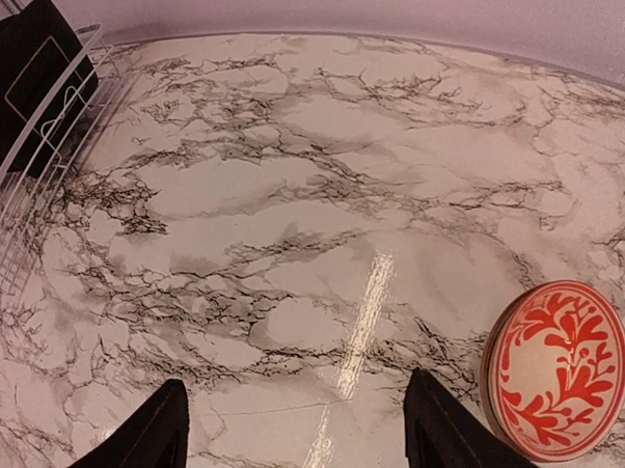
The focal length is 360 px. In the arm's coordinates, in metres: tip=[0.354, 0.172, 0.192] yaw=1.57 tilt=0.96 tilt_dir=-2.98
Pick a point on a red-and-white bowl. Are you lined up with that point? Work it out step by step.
Red-and-white bowl: pixel (554, 358)
Going straight down, the gripper lands at: (345, 391)
Offset right in the image: about 0.160 m
Offset up in the image: about 0.000 m
Image right, in the arm's axes = (cos(yaw), sin(yaw)) = (cos(1.57), sin(1.57)) = (0.001, 1.000)
Image up, in the arm's axes = (-sin(yaw), cos(yaw)) = (-1.000, 0.001)
Move = offset right * image right + offset up * image up = 0.160 * (0.001, 1.000) + 0.000 * (-1.000, 0.001) = (0.000, 0.160) m
Target = tip + move = (0.354, 0.172) + (0.000, 0.160) = (0.354, 0.332) m
Distance to move = sqrt(0.000^2 + 0.160^2) = 0.160 m
Lined up (within 0.02 m)? 0.160 >= 0.02, so no
